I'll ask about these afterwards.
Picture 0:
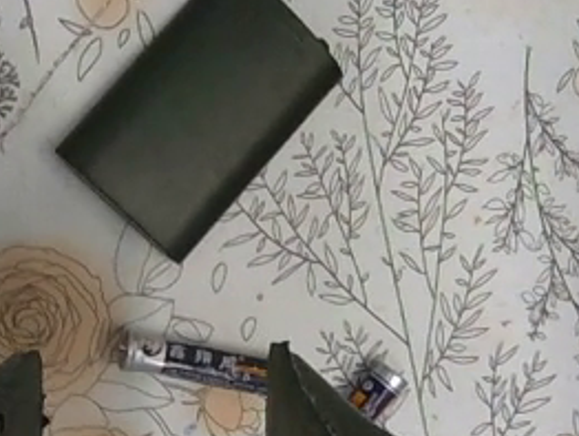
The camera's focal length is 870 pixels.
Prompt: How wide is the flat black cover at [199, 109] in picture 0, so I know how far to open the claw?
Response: 40 millimetres.

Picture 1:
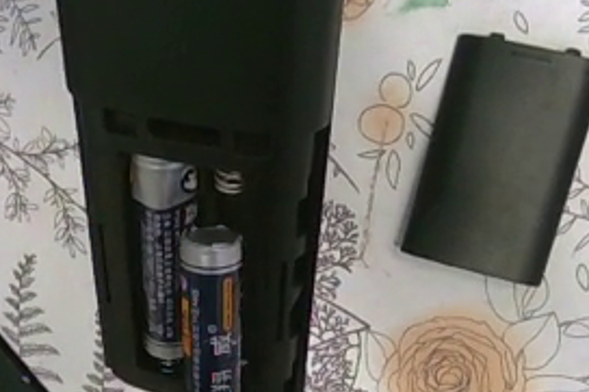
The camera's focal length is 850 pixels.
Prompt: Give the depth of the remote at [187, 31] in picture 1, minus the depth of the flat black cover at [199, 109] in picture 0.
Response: -90 millimetres.

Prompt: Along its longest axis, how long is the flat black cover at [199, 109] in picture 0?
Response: 62 millimetres.

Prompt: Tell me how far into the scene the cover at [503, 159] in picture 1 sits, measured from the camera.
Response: 229 millimetres.

